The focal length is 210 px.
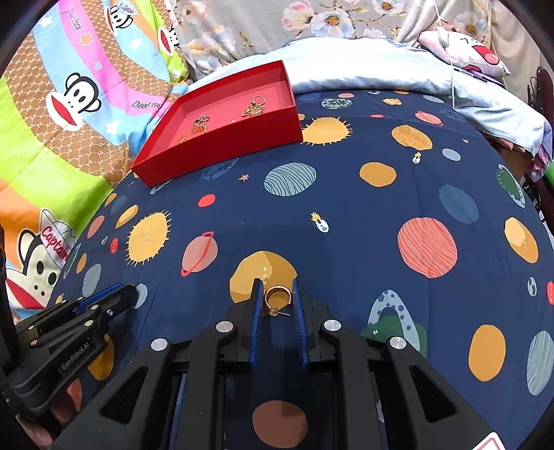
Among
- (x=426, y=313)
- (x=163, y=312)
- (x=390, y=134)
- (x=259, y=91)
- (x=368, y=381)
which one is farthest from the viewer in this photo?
(x=259, y=91)

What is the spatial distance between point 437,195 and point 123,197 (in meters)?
0.431

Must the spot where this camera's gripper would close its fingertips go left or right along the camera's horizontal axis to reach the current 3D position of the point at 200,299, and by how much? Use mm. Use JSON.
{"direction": "left", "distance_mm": 57}

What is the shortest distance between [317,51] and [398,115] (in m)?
0.776

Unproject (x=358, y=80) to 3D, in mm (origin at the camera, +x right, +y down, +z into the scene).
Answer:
(154, -295, 317)

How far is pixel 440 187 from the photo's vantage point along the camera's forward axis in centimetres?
14.4

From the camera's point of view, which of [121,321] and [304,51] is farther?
[304,51]

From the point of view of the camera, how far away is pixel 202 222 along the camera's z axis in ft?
0.627

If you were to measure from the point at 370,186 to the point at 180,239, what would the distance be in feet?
0.573

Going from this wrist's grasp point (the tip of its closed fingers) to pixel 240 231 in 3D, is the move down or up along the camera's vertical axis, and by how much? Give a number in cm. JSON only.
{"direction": "up", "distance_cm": 3.7}

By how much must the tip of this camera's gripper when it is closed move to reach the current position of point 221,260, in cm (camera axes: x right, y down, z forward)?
(-4.4, -1.5, 2.9)

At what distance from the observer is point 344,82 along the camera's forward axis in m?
0.328

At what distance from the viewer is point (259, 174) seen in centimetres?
21.2

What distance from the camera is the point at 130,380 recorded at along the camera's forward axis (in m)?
0.042

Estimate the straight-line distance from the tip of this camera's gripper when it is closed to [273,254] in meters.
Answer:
0.029

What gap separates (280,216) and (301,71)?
1.451 feet

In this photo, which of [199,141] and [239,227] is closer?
[239,227]

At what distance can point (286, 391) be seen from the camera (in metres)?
0.091

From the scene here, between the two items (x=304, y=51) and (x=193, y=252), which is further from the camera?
(x=304, y=51)

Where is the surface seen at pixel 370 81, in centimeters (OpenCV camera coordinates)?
(17.8, -29.5, 31.2)

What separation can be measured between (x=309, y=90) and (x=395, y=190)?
31.9 cm

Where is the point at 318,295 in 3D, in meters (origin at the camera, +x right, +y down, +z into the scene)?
(0.024, 0.037, 0.122)

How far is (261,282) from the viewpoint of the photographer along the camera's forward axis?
11.6 cm

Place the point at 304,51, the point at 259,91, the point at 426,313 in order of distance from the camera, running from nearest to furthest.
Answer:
the point at 426,313 → the point at 259,91 → the point at 304,51

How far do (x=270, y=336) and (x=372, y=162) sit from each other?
0.173 metres

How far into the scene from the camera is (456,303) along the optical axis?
0.294 feet

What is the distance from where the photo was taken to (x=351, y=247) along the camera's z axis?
13.6cm
